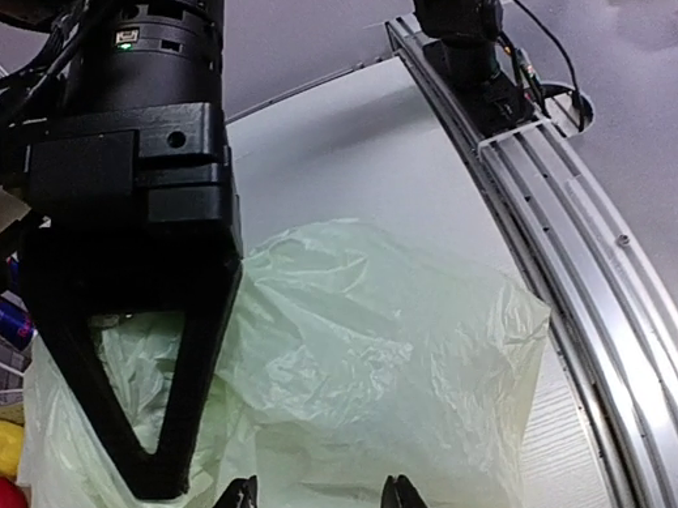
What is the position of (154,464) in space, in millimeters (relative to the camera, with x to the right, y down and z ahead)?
(-54, 62, 114)

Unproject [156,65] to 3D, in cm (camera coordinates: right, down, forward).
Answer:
(-5.2, -5.5, 11.4)

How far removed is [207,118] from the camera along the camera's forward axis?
90 millimetres

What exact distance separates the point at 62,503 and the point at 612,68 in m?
0.643

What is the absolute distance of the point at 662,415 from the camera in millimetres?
266

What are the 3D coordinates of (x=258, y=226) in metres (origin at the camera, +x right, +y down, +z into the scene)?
(-0.094, -0.032, 0.512)

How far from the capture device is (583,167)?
15.77 inches

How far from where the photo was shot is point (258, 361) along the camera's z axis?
13.2 cm

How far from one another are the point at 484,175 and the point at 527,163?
48 millimetres

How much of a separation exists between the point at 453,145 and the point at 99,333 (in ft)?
1.458

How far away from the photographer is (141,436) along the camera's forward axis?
0.118 m

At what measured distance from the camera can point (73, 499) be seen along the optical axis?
10.9 cm

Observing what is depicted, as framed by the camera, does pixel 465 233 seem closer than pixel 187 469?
No

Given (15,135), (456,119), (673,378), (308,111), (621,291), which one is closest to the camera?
(15,135)

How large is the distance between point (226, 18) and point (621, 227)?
1.826ft

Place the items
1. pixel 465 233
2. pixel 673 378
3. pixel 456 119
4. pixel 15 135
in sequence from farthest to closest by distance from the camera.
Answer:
pixel 456 119 > pixel 465 233 > pixel 673 378 > pixel 15 135

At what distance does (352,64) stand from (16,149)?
646 millimetres

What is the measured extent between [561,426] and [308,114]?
49.0 cm

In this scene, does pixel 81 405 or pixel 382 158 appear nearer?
pixel 81 405

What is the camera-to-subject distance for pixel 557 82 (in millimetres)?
471

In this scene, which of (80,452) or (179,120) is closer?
(179,120)

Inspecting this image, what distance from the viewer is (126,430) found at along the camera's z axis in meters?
0.113

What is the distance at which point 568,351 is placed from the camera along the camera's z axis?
0.328 metres
